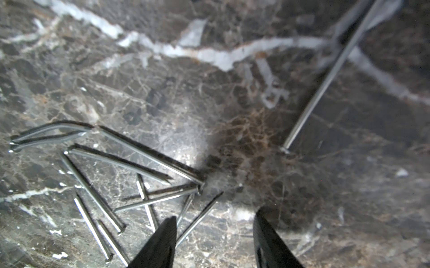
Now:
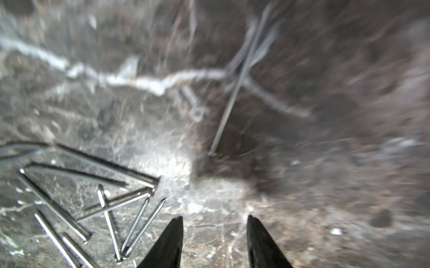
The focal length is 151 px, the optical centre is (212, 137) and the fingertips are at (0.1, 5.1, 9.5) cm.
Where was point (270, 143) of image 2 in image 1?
[371, 142]
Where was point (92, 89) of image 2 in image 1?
[145, 62]
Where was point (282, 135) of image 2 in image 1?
[392, 133]
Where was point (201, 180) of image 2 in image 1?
[260, 183]
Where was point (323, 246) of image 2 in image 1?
out of view
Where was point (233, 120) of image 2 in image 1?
[322, 108]
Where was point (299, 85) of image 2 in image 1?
out of view
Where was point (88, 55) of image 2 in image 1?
[145, 18]
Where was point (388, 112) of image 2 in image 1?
out of view
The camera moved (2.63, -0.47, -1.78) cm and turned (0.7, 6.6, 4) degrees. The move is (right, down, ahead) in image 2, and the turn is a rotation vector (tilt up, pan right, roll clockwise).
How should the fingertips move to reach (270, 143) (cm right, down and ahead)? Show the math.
In image 1: (371, 142)
Lens distortion: small
With the camera's turn undone = (371, 142) rotated by (-0.7, -6.6, -4) degrees = (338, 134)
Disparity in x = 338 - 270 = 68 px
Pixels from centre = 338 - 212 = 126 px
Depth = (focal length * move right - pixels from centre * move ahead) / disparity = (151 * 2.63 - 126 * (-1.78)) / 68 = (397.13 - (-224.28)) / 68 = 621.41 / 68 = 9.1 cm
Right of the camera = (x - centre x) * depth / focal length = (270 - 212) * 9.1 / 151 = 3.5 cm
Down from the camera = (y - centre y) * depth / focal length = (143 - 137) * 9.1 / 151 = 0.4 cm
Offset = (right, down, depth) - fingertips = (3.5, 0.4, 9.1) - (0.1, 5.1, 9.5) = (3.4, -4.7, -0.4) cm
Between the fingers? no
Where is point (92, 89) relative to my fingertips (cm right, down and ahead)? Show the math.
In image 1: (145, 62)
Lens distortion: small
With the camera's turn undone = (145, 62) rotated by (-0.7, -6.6, -4) degrees = (118, 65)
Disparity in x = 118 - 92 = 26 px
Pixels from centre = 118 - 212 = -94 px
Depth = (focal length * move right - pixels from centre * move ahead) / disparity = (151 * 2.63 - (-94) * (-1.78)) / 26 = (397.13 - 167.32) / 26 = 229.81 / 26 = 8.8 cm
Right of the camera ≈ -7.1 cm
Down from the camera ≈ -2.6 cm
Offset = (right, down, depth) - fingertips = (-7.1, -2.6, 8.8) - (0.1, 5.1, 9.5) = (-7.2, -7.7, -0.7) cm
Between the fingers? no
